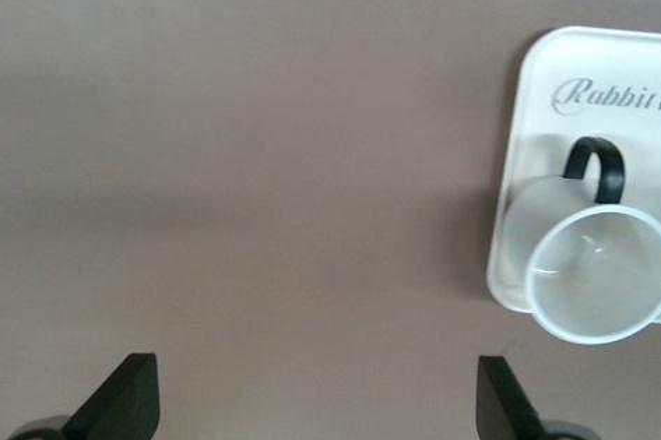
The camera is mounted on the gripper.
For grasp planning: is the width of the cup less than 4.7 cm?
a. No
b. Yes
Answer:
a. No
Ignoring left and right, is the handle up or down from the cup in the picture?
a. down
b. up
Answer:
b. up
